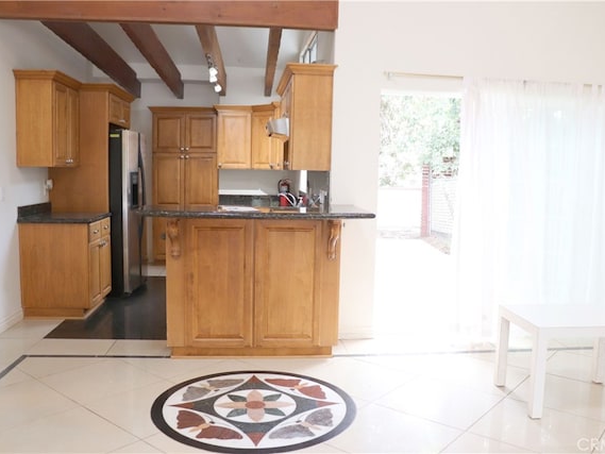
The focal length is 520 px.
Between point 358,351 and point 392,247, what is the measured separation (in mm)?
1060

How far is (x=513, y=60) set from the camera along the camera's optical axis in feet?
13.4

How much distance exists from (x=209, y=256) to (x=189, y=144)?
3.91 metres

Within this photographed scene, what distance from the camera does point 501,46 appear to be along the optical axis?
13.3 ft

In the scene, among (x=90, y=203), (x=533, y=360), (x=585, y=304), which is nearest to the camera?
(x=533, y=360)

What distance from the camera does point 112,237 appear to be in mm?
5389

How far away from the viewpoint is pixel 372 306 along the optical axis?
13.6 feet

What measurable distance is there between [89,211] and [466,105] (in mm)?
3759

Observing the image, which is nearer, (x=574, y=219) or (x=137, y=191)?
(x=574, y=219)

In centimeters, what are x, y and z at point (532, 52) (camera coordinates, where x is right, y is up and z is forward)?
(183, 139, 410)

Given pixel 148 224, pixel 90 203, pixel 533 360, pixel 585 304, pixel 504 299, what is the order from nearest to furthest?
pixel 533 360, pixel 585 304, pixel 504 299, pixel 90 203, pixel 148 224

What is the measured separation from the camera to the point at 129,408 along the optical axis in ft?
9.31

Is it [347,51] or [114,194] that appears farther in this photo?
[114,194]

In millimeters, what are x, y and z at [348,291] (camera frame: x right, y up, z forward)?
(363, -515, 4093)

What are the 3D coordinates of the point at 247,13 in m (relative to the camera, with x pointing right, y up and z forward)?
(-0.40, 1.57, 3.78)

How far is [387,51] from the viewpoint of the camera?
13.0 ft

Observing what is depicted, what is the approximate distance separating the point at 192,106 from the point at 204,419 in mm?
5314

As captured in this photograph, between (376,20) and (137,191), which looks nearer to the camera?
(376,20)

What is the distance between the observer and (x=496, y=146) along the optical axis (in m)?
4.05

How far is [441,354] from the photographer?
3.84 m

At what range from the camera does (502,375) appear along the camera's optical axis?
3.28 metres

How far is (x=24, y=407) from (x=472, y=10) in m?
4.08

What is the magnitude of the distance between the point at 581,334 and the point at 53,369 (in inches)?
127
